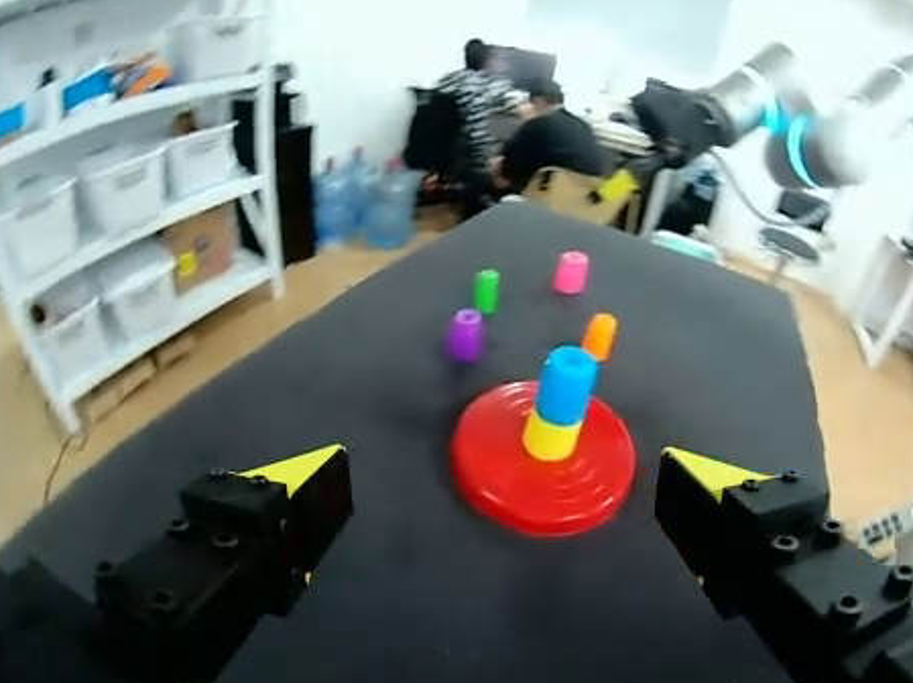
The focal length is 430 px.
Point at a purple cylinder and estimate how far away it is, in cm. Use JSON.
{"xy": [466, 338], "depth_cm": 48.0}
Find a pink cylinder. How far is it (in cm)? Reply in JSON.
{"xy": [574, 267], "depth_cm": 64.8}
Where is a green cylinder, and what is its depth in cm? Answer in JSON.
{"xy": [489, 279], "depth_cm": 56.4}
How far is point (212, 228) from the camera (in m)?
1.41
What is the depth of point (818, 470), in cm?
38.3
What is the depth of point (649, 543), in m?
0.31
